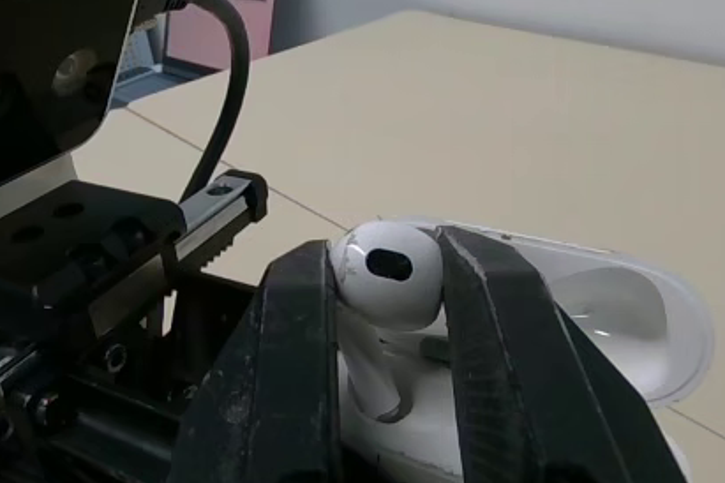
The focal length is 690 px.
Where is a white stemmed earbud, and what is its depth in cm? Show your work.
Position in the image: (387, 265)
Endpoints: (386, 222), (386, 420)
Size in pixels = 420 − 222 = 198 px
Physical size ≈ 2.7 cm
Distance = focal length × physical size / size in pixels = 690 × 2.7 / 198 = 9.4 cm
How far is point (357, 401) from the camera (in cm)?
9.6
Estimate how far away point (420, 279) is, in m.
0.091
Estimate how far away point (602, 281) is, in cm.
9.5
